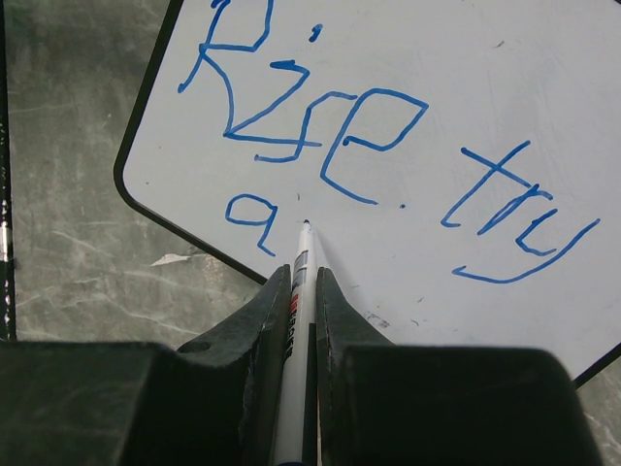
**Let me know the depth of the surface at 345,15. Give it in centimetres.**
About 16.9 centimetres from the camera.

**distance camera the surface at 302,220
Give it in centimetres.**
21.1 centimetres or so.

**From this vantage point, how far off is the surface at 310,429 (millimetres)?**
Roughly 83 millimetres from the viewpoint.

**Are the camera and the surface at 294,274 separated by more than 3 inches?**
yes

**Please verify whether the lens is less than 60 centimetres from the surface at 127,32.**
yes

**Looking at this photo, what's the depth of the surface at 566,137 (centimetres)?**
17.3 centimetres.

